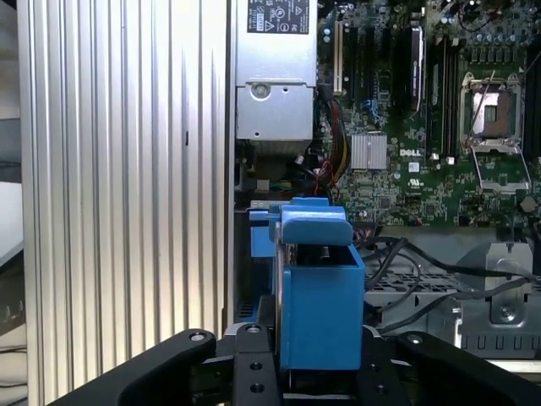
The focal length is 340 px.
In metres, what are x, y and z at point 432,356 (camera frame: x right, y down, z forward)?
(0.045, 0.041, 0.092)

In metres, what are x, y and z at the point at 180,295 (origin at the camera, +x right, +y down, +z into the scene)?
(-0.118, 0.116, 0.439)

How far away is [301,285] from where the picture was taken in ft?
0.297

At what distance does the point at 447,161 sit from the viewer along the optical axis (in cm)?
40.3

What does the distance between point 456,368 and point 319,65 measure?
15.30 inches

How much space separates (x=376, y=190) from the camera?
1.380 feet

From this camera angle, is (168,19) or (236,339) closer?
(236,339)

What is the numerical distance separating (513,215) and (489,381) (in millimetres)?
430

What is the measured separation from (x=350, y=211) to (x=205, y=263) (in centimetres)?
19.8

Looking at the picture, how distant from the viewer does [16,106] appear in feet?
1.524

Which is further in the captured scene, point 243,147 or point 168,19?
point 168,19

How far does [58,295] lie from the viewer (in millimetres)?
433

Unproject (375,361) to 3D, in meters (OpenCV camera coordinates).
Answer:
(0.029, 0.043, 0.092)

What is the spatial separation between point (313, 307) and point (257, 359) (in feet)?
0.070

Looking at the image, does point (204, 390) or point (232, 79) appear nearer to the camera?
point (204, 390)

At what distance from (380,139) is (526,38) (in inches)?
8.82

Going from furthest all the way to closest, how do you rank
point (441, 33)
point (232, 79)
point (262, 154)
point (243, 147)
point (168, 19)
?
point (168, 19) > point (441, 33) > point (262, 154) > point (243, 147) > point (232, 79)

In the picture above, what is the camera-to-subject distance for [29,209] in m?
0.431

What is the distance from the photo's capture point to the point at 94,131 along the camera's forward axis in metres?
0.429

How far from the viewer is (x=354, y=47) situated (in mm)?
410

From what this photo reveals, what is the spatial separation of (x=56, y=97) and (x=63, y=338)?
0.314 meters

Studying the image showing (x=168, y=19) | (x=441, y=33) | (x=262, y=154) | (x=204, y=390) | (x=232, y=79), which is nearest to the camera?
(x=204, y=390)

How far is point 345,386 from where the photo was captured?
9.2 centimetres
